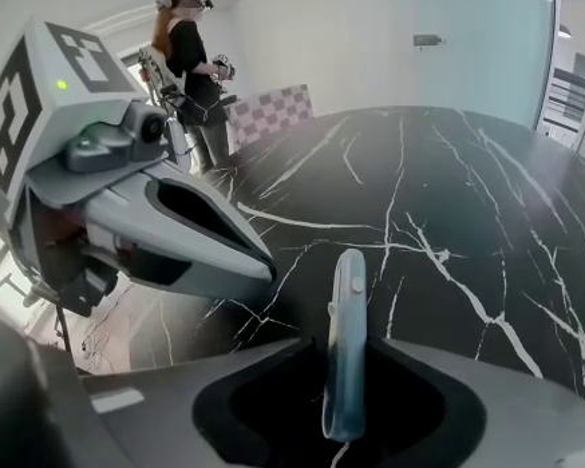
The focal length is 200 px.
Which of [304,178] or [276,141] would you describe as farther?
[276,141]

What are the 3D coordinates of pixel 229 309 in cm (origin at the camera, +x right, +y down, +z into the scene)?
(-5.2, 6.0, 16.0)

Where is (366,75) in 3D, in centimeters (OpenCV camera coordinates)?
(54.4, -136.6, 138.6)

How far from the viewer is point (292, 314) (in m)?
0.139

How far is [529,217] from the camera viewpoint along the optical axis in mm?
114

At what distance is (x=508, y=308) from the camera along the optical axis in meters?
0.080

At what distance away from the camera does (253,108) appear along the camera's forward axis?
1.251 meters

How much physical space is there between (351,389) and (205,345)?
11.3cm

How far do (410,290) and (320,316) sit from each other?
6.5cm

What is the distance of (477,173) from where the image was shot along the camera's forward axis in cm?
18.3

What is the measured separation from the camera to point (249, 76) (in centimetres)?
233.8

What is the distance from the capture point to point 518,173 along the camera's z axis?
0.525 ft

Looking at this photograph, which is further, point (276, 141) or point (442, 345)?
point (276, 141)

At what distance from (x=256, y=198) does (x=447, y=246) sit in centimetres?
23.5

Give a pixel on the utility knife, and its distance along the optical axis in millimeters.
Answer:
[347,316], 103 millimeters

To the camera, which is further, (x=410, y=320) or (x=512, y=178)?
(x=512, y=178)

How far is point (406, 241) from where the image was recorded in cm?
15.0

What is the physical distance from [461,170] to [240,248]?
27.3cm
